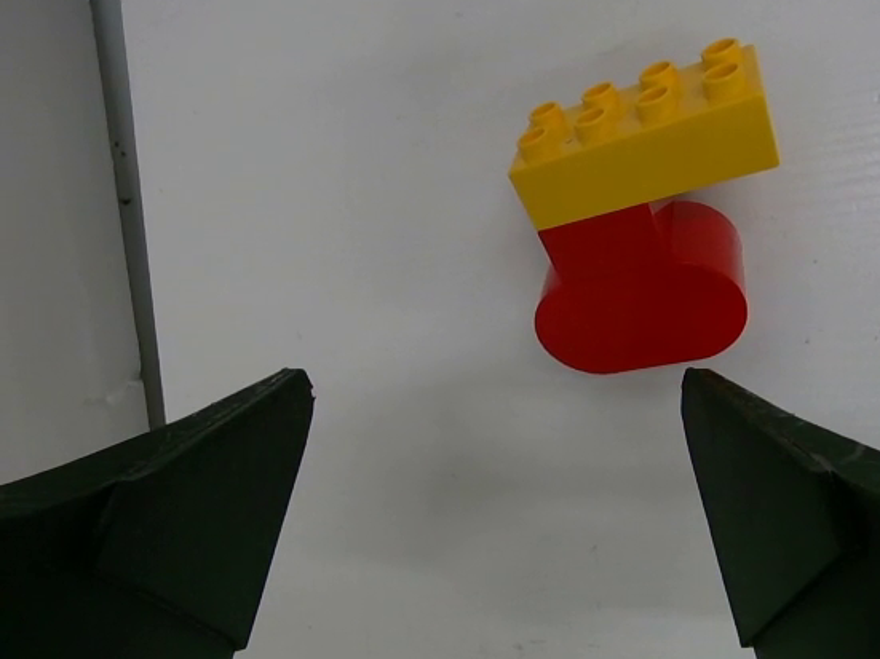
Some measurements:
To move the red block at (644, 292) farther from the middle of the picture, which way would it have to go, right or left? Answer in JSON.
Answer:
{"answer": "right"}
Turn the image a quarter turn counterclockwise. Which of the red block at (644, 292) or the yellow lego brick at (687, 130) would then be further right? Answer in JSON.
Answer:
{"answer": "the red block"}
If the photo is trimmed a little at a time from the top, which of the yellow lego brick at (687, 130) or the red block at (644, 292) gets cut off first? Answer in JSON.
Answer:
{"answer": "the yellow lego brick"}
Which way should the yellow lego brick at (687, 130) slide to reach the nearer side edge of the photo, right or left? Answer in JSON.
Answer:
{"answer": "right"}
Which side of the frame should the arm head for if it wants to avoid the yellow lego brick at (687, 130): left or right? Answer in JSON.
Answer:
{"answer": "left"}
